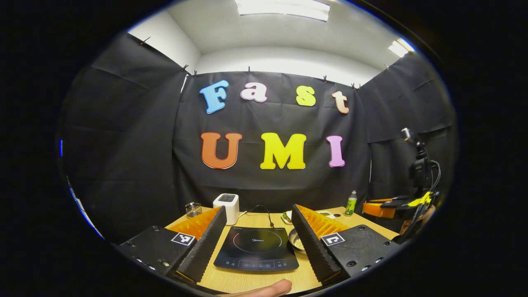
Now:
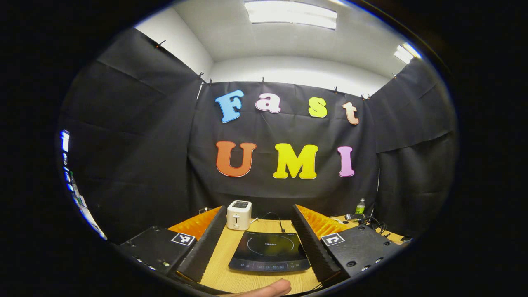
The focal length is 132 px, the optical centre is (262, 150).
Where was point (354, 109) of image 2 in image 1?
[344, 98]
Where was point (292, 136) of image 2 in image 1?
[279, 125]
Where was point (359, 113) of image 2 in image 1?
[349, 102]
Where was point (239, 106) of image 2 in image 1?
[224, 96]
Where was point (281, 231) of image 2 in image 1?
[270, 225]
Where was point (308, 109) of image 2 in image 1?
[296, 98]
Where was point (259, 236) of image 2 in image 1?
[247, 232]
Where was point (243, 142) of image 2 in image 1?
[229, 133]
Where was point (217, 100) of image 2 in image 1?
[201, 91]
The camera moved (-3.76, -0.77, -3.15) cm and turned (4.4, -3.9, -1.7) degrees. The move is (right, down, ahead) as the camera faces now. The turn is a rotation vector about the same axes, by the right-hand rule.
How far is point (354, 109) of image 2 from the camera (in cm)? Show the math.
Match in image 1: (344, 98)
Lens distortion: too large to triangulate
Estimated depth ≈ 102.0 cm
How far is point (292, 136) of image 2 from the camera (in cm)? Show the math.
Match in image 1: (279, 125)
Lens distortion: small
Without the rotation = (279, 125) rotated by (-4.4, 3.9, 1.7) degrees = (289, 136)
Disparity in x = 289 − 292 = -3 px, too small to triangulate
Estimated depth ≈ 100.4 cm
